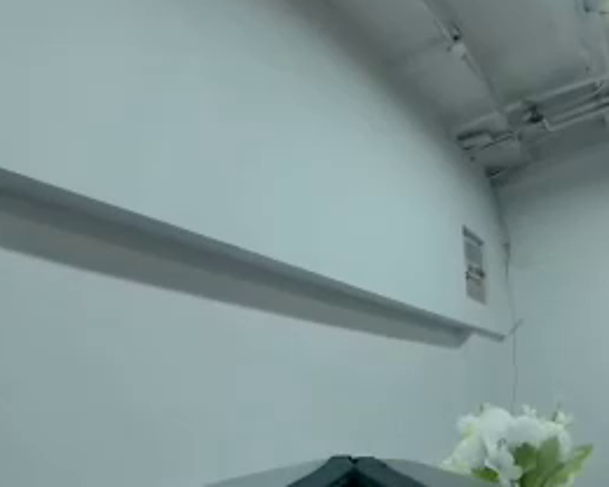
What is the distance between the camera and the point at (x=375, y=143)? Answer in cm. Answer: 182.9cm
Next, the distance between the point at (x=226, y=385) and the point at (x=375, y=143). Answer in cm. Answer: 138.2cm
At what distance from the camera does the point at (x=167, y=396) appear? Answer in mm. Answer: 1006mm
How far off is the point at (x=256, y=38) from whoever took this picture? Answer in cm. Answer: 141.7cm
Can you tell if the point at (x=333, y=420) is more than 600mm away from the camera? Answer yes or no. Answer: yes
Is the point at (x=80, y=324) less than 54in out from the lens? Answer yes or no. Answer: yes
